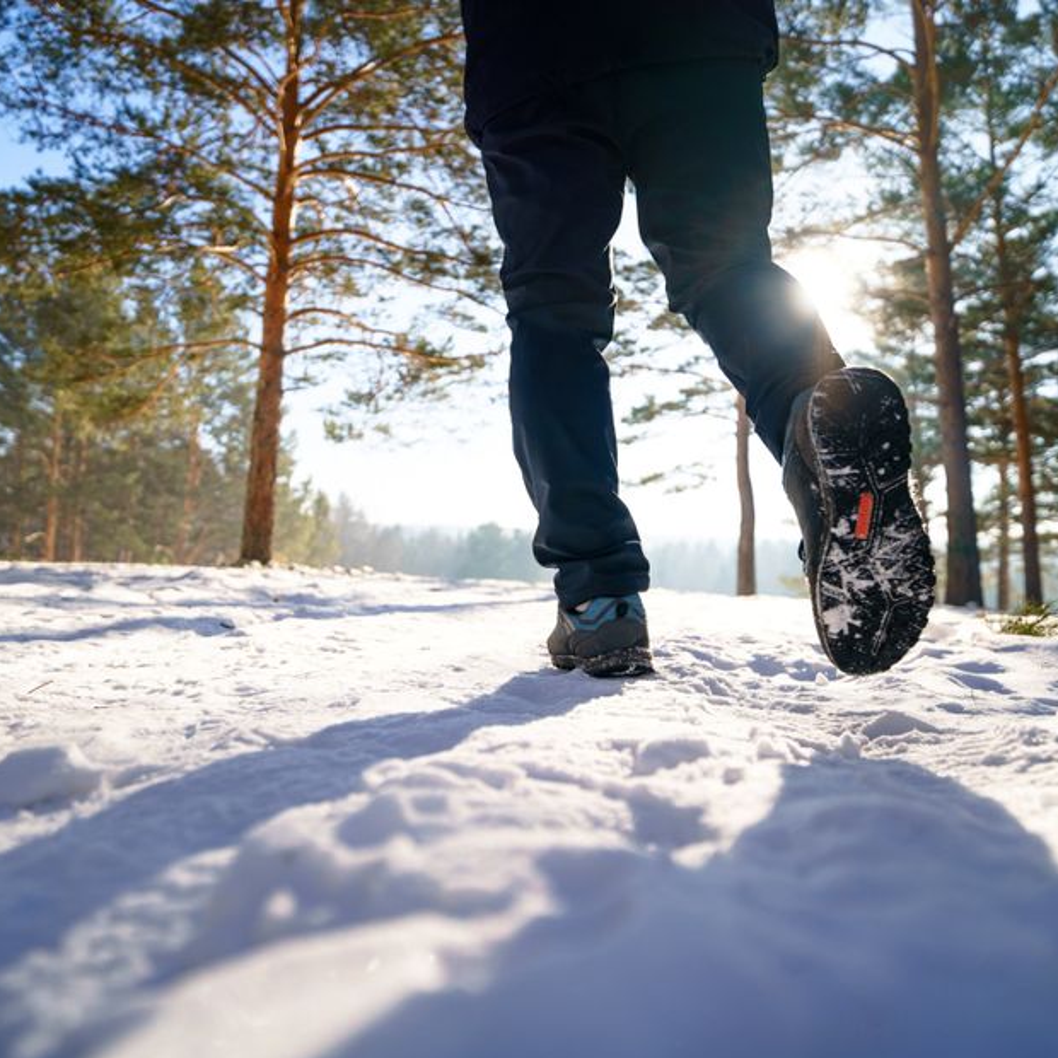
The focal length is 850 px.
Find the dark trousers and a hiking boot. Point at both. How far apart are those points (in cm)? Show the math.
Dark trousers: pixel (574, 285), depth: about 113.4 cm
Hiking boot: pixel (860, 521), depth: about 93.3 cm
Offset in the image plane: about 44.1 cm
Depth offset = 113.4 - 93.3 = 20.1 cm
Total distance = sqrt(offset in the image plane^2 + depth offset^2) = sqrt(44.1^2 + 20.1^2) = 48.5 cm
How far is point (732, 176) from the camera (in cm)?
106.0
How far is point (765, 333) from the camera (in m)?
1.032
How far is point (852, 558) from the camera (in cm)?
94.1
